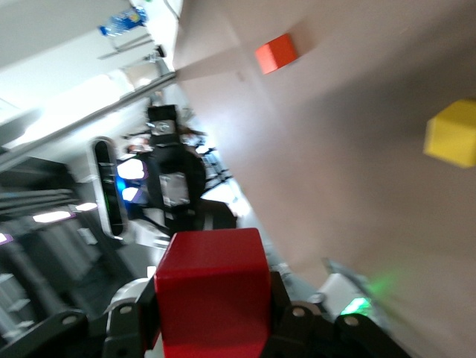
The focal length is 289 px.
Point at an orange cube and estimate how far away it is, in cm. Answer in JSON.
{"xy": [277, 54], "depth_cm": 52.4}
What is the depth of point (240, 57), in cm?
72.2
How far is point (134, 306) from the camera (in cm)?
11.7
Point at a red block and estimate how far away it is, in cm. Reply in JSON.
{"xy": [211, 291], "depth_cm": 12.5}
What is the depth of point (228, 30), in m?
0.70
